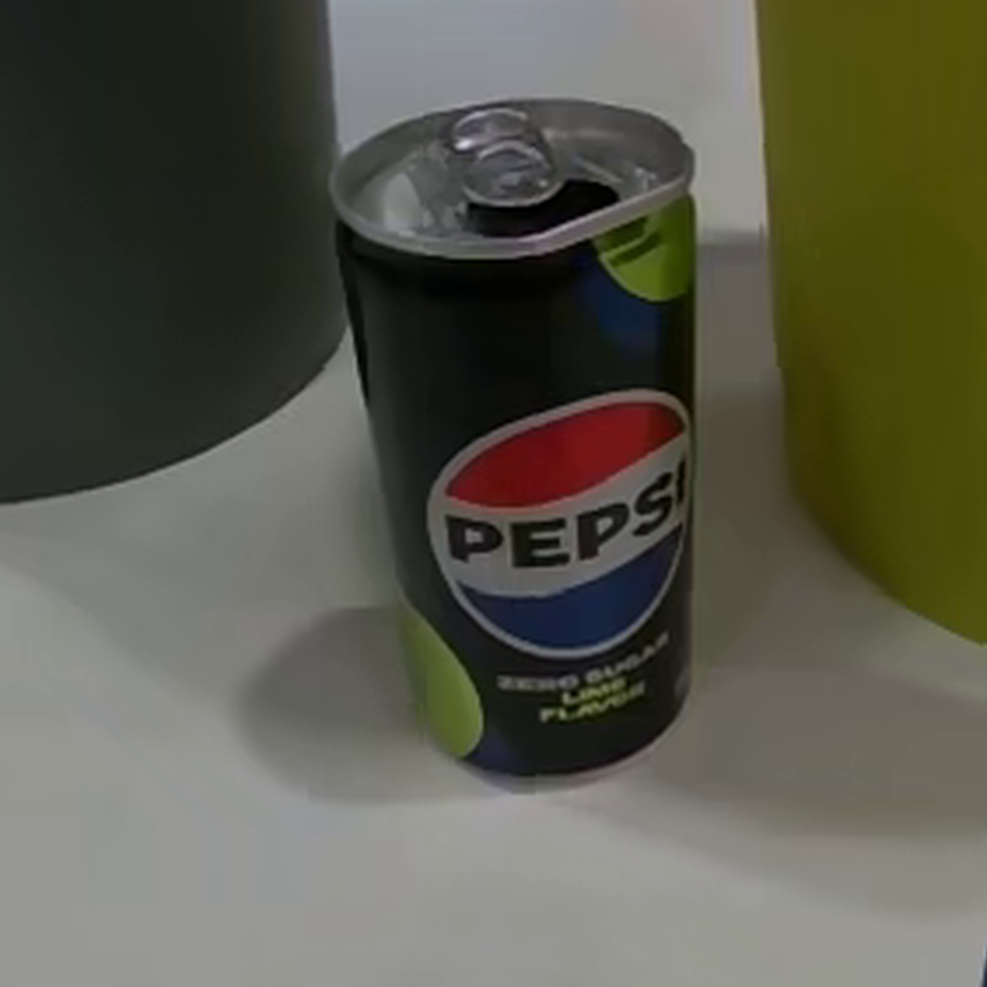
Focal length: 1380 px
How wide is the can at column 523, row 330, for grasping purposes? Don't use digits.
Two inches.
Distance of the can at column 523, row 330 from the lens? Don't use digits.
Seven inches.
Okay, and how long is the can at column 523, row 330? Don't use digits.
Four inches.
